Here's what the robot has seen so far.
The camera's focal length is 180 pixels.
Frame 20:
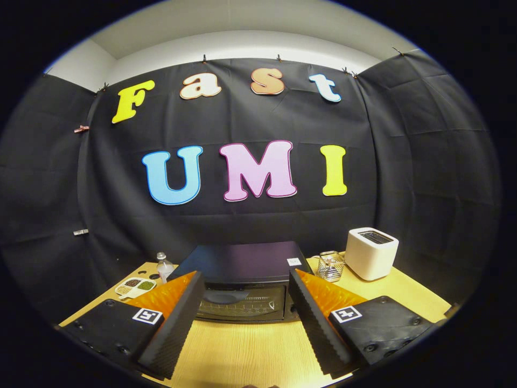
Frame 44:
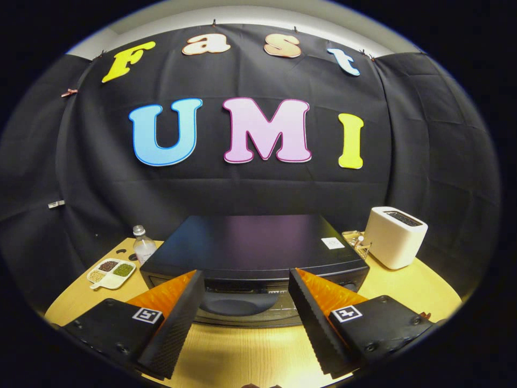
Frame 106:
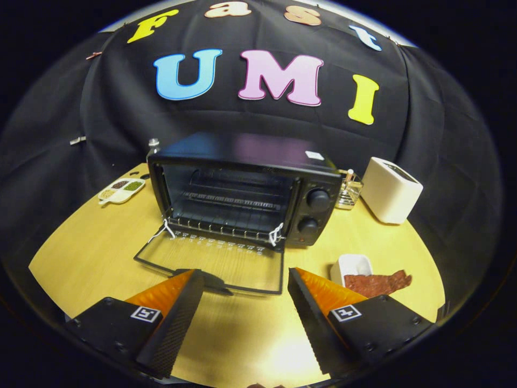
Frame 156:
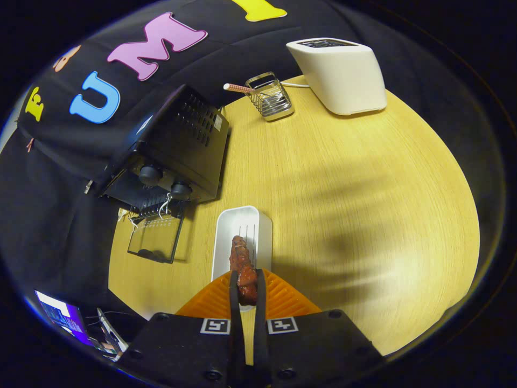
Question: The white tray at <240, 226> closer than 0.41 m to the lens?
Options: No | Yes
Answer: Yes

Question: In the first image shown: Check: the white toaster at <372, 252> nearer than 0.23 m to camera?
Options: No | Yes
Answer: No

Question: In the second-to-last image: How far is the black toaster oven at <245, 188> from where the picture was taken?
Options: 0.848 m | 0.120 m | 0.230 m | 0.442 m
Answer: 0.442 m

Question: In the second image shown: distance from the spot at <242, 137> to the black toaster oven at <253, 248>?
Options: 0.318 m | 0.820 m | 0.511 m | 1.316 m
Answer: 0.511 m

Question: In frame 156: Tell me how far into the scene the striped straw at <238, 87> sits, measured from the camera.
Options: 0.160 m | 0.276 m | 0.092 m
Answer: 0.276 m

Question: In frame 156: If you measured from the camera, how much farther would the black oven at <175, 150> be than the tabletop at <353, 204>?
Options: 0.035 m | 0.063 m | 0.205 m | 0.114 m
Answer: 0.035 m

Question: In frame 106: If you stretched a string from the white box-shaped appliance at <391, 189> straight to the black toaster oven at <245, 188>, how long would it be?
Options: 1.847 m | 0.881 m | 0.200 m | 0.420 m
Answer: 0.420 m

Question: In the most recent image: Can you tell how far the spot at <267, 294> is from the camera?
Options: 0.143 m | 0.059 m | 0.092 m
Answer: 0.092 m

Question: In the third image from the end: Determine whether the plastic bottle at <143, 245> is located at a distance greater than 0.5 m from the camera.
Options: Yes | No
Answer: No

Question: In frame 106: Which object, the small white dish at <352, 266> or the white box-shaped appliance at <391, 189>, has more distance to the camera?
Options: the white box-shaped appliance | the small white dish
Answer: the white box-shaped appliance

